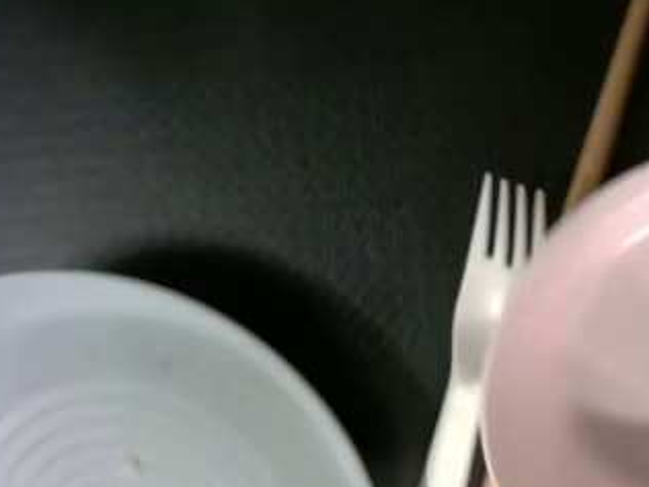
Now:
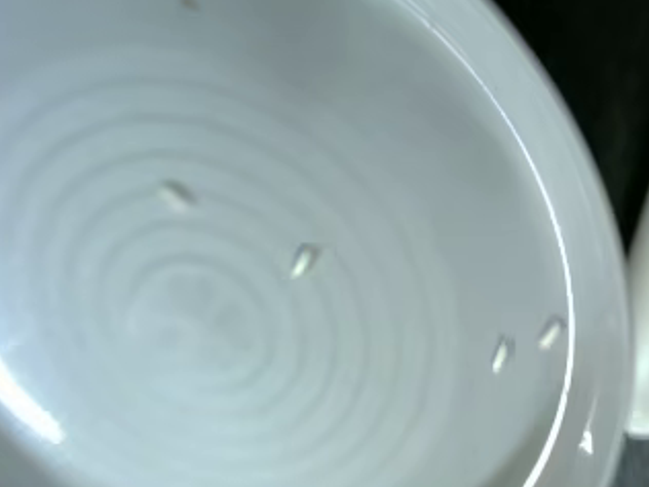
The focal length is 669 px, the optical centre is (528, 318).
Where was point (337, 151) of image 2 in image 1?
[232, 446]
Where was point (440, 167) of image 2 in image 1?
[292, 469]
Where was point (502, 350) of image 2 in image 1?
out of view
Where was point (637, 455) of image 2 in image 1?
out of view
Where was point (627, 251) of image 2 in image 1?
out of view
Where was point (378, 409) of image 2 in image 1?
out of view
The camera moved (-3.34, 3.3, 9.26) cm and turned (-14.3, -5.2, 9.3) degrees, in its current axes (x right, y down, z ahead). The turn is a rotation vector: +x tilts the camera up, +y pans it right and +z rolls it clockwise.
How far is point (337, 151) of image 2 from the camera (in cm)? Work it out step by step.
Same point in image 1: (232, 446)
Lens distortion: small
With the camera's turn undone = (232, 446) rotated by (14.3, 5.2, -9.3) degrees = (318, 315)
Disparity in y = 315 − 151 = 164 px
Pixels from centre = 315 − 318 = -3 px
Depth = (focal length × move down − pixels from centre × move ahead) ÷ disparity = (669 × 3.3 − (-3) × 9.26) ÷ 164 = (2207.7 − (-27.78)) ÷ 164 = 2235.48 ÷ 164 = 13.6 cm
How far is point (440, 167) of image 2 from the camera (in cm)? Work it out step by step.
Same point in image 1: (292, 469)
Lens distortion: small
With the camera's turn undone = (292, 469) rotated by (14.3, 5.2, -9.3) degrees = (377, 328)
Disparity in y = 328 − 167 = 161 px
Pixels from centre = 328 − 318 = 10 px
Depth = (focal length × move down − pixels from centre × move ahead) ÷ disparity = (669 × 3.3 − 10 × 9.26) ÷ 161 = (2207.7 − 92.6) ÷ 161 = 2115.1 ÷ 161 = 13.1 cm
